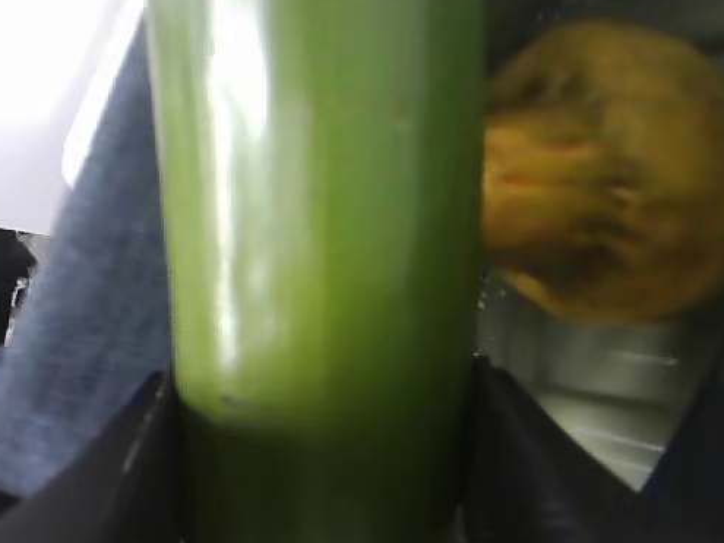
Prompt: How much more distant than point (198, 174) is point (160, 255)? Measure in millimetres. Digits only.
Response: 37

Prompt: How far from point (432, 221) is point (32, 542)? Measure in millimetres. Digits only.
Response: 55

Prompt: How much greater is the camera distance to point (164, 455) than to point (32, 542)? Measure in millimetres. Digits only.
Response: 24

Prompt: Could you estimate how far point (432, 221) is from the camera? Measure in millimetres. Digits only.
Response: 88

